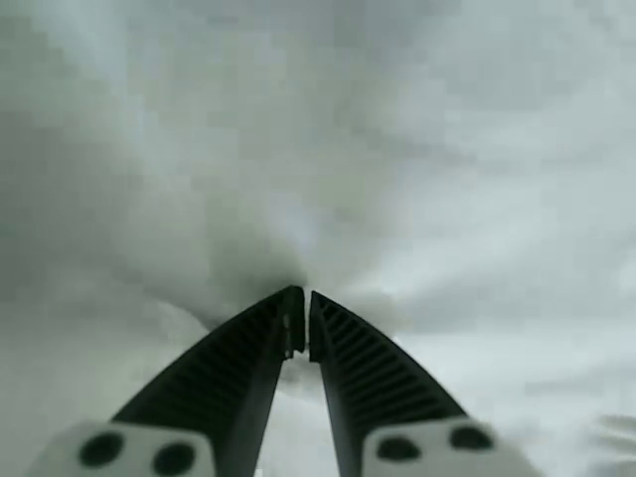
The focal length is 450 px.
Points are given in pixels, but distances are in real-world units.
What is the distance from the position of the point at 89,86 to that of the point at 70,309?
0.071m

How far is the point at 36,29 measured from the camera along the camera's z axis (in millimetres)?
116

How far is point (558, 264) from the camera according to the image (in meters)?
0.143

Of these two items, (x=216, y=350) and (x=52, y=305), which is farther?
(x=52, y=305)

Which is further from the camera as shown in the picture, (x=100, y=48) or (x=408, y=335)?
(x=408, y=335)

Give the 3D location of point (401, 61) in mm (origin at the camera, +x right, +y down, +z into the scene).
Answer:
(19, -47, 119)

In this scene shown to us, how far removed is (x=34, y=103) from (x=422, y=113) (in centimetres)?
10.6

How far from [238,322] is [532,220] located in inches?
3.62

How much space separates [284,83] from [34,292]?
103 millimetres

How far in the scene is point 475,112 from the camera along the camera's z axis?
0.124 meters

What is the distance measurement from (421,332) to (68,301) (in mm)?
116

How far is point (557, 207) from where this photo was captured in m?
0.136

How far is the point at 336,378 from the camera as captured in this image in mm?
97

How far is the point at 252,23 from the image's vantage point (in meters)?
0.116

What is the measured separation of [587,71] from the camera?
12.1 centimetres

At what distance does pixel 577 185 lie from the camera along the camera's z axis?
0.133 meters

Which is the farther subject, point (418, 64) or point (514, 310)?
point (514, 310)

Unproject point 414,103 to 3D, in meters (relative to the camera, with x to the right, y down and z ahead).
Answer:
(0.024, -0.037, 0.123)

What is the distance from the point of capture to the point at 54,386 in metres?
0.156

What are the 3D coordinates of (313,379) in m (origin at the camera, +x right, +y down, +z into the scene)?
(-0.005, 0.049, 0.156)

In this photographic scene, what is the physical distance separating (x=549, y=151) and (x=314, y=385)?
106mm
